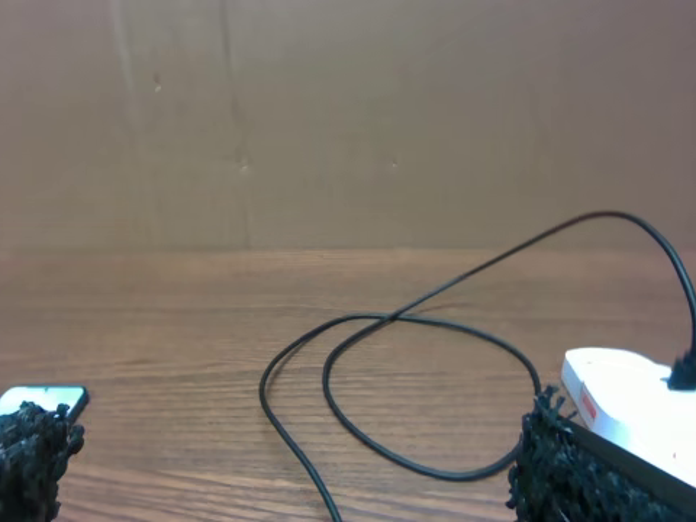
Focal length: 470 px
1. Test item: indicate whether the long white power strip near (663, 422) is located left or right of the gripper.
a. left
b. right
b
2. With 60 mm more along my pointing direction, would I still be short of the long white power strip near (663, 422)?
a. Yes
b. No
a
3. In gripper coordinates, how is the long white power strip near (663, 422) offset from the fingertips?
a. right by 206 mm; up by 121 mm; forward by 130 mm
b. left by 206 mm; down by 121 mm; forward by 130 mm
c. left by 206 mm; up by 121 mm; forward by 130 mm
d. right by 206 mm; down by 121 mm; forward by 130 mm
d
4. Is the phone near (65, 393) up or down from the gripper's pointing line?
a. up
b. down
b
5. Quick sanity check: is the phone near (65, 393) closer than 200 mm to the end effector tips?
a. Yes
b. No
b
